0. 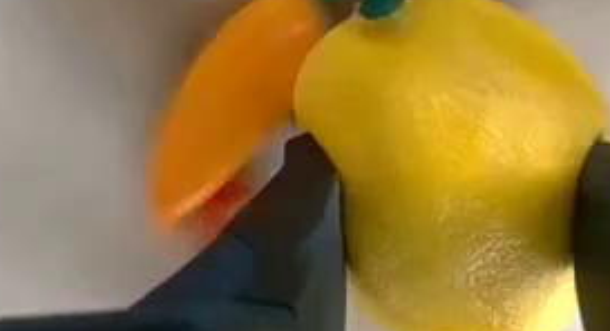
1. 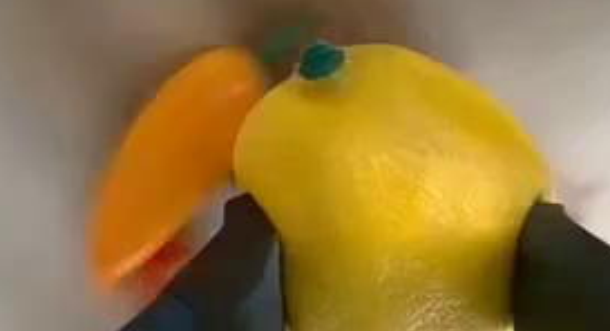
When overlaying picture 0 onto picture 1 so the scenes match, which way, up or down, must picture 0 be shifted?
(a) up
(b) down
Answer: b
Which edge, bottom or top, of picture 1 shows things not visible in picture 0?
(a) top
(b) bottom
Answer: a
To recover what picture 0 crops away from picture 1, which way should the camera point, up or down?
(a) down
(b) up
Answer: b
